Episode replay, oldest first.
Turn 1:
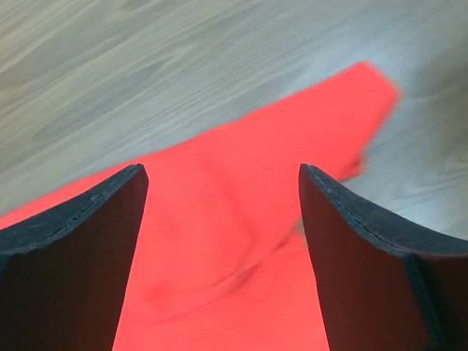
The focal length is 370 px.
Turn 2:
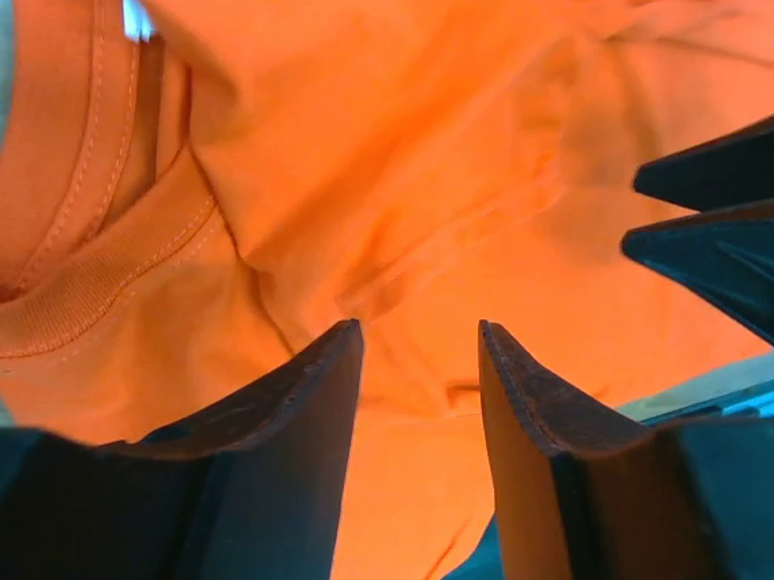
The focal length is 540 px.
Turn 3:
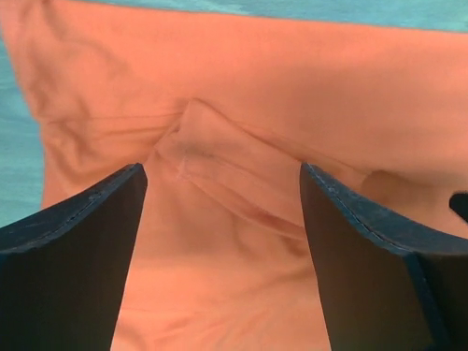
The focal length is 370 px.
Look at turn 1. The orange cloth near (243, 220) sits 31.8 cm from the camera.
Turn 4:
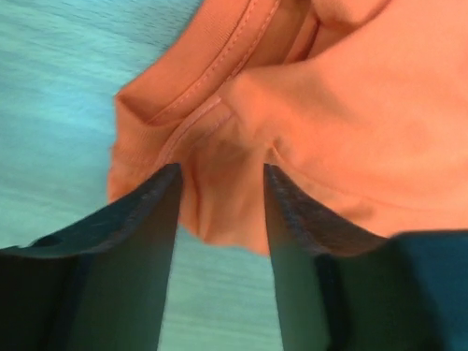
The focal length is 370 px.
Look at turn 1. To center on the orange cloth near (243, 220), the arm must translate right.
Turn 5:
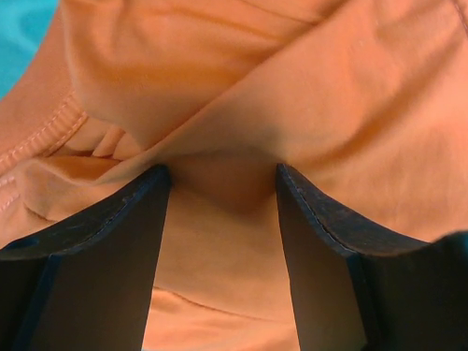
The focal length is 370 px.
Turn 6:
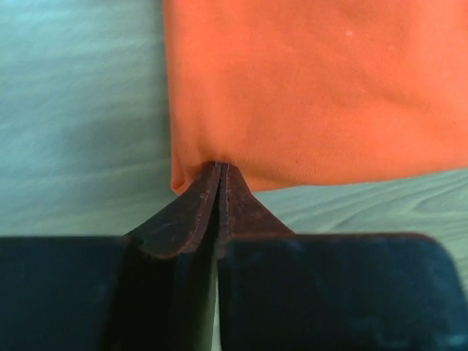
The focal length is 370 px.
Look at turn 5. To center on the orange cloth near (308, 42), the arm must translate right.
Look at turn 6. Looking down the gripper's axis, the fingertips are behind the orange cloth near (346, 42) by 4.0 cm.
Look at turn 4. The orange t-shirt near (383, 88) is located 7.2 cm from the end effector's fingertips.
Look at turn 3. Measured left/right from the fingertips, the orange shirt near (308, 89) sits 5.5 cm to the right.
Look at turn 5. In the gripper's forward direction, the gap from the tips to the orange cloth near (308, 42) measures 2.7 cm.
